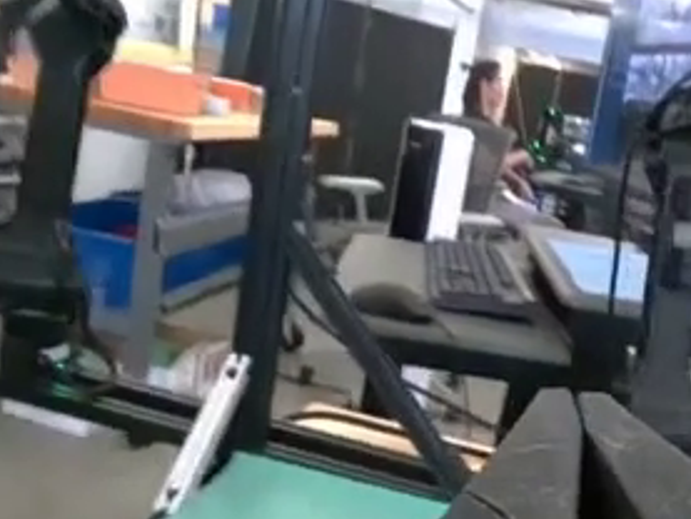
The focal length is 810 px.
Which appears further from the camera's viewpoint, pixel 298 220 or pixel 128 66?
pixel 128 66

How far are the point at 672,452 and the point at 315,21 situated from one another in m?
0.682

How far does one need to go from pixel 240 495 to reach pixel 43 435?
94.05 inches

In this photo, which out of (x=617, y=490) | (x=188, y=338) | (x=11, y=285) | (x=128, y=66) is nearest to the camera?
(x=617, y=490)

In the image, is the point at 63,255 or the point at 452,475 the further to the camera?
the point at 63,255

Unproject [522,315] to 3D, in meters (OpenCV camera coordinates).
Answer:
(0.281, 0.088, 1.252)

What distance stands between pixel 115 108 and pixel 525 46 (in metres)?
2.937

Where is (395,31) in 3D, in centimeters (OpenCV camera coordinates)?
(29.5, -126.6, 456.4)

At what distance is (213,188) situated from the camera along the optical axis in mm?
3501

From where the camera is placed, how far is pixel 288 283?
794mm

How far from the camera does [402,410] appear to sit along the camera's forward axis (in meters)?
0.762

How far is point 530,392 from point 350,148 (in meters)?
3.428

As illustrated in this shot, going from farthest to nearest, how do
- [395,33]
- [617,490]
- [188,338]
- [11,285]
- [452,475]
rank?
[395,33] → [188,338] → [11,285] → [452,475] → [617,490]

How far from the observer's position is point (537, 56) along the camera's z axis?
4715 mm

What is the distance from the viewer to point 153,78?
2.654 meters

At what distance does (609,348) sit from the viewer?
1060 mm

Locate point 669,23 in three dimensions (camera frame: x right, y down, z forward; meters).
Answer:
(0.553, -0.406, 1.320)

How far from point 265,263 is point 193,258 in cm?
242.0

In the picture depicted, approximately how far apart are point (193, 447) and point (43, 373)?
0.850 ft

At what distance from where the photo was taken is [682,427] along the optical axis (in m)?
0.670

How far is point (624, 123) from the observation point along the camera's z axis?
4.814ft

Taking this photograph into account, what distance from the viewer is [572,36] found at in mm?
4634

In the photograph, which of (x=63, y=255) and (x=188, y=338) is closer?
(x=63, y=255)
